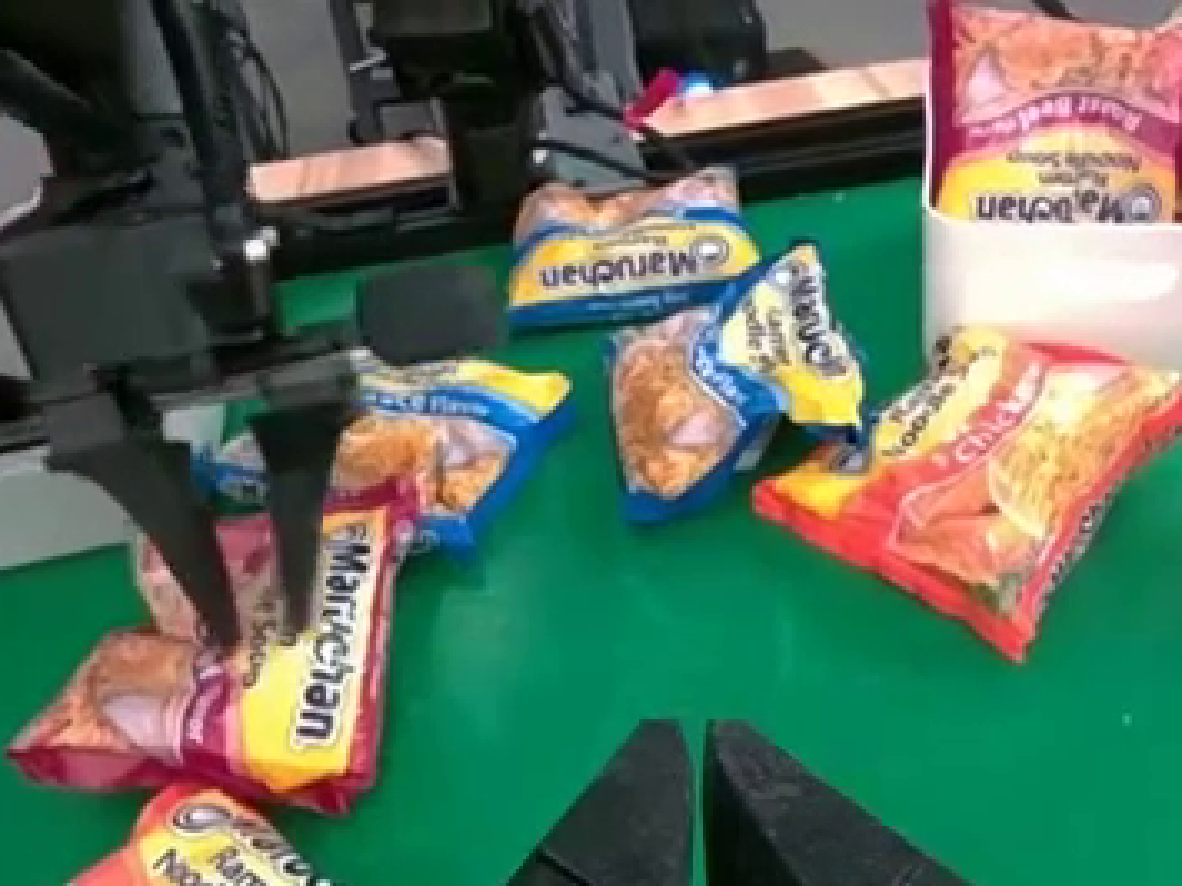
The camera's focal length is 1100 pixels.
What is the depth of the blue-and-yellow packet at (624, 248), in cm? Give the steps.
Real size ≈ 11.8 cm
Opposite edges: (515, 260), (750, 235)
Size in the image = √((750 - 515)² + (260 - 235)²) = 236 px
Depth = focal length × real size / size in the image = 1100 × 11.8 / 236 = 55.0 cm
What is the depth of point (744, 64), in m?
2.00
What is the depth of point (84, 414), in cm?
30.5
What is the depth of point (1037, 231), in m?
0.40
